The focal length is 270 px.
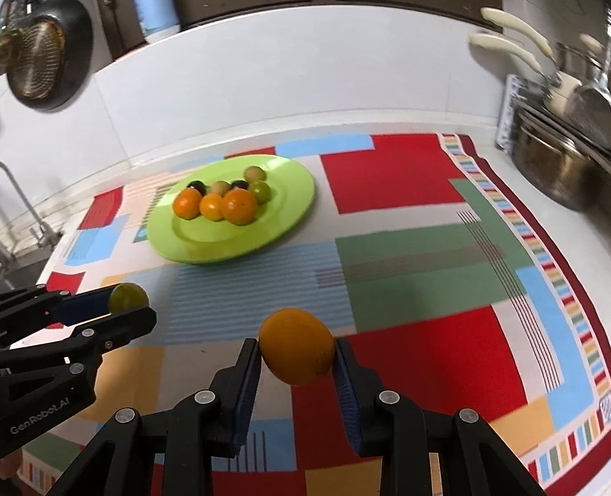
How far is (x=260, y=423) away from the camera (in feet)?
0.529

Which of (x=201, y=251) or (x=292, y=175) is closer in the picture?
(x=201, y=251)

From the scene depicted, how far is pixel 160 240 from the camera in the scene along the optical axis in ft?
0.949

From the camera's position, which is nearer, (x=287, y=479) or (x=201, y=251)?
(x=287, y=479)

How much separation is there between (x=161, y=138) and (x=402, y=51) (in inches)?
16.64

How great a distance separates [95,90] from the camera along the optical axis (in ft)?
0.982

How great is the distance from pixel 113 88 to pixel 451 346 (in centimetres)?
56.7

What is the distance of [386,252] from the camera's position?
263 mm

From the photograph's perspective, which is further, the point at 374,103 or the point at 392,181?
the point at 374,103

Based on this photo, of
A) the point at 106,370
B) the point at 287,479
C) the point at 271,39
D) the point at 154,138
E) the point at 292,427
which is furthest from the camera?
the point at 154,138

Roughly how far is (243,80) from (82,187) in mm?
389

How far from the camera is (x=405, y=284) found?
0.765 ft

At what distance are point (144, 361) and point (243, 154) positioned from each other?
1.123 feet

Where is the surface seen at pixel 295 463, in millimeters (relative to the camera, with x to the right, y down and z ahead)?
(-6, 141, 139)

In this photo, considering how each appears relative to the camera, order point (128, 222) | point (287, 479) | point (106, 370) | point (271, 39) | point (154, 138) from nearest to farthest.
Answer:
point (287, 479)
point (106, 370)
point (271, 39)
point (128, 222)
point (154, 138)

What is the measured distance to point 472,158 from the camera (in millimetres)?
383

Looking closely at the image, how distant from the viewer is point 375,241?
0.901 feet

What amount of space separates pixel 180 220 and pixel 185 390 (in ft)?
0.730

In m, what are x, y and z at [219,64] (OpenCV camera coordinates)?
(-0.126, -0.281, 0.330)

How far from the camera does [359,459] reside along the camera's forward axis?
137 mm

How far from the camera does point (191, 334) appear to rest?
21.8 centimetres

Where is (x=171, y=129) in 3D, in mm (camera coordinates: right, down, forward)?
(-223, -205, 392)

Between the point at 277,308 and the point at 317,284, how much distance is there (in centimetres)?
4.2
